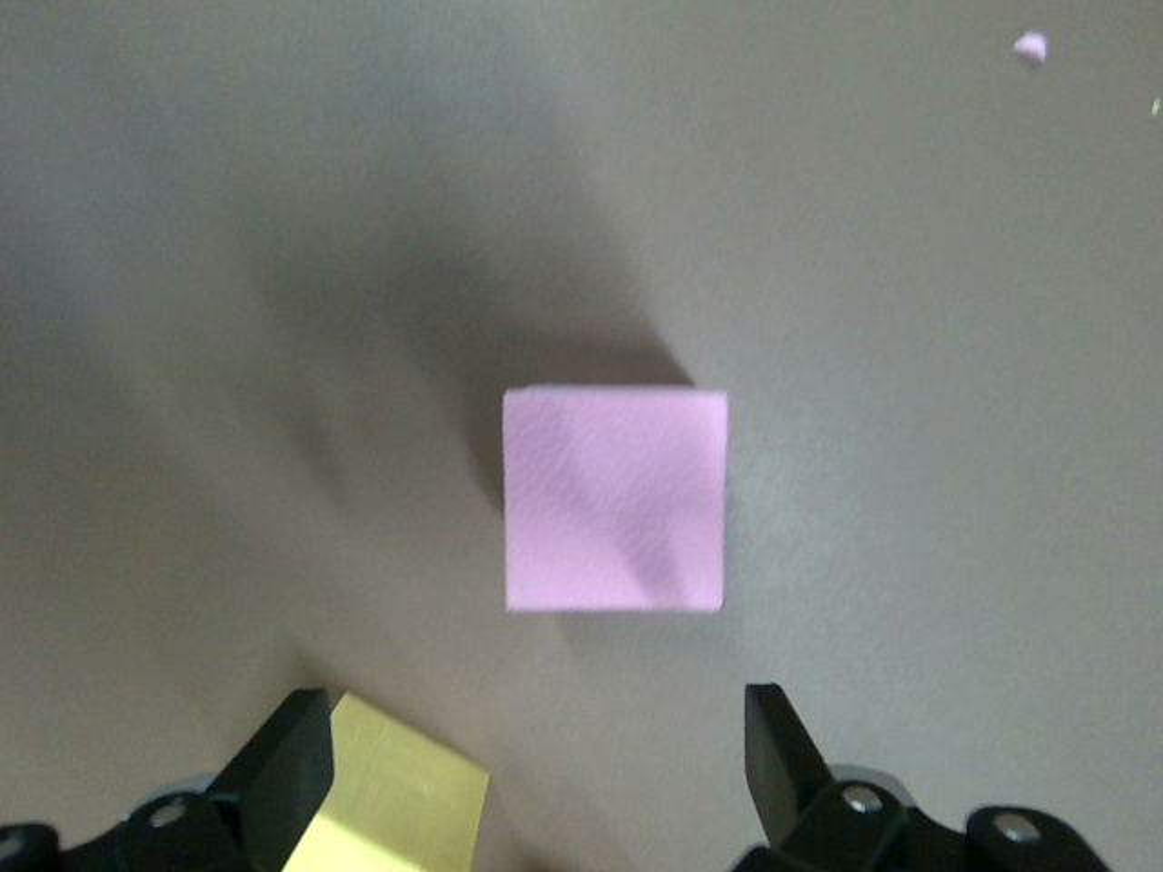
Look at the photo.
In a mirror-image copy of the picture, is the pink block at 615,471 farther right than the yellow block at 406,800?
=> no
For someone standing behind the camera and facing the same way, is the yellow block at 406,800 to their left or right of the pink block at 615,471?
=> left
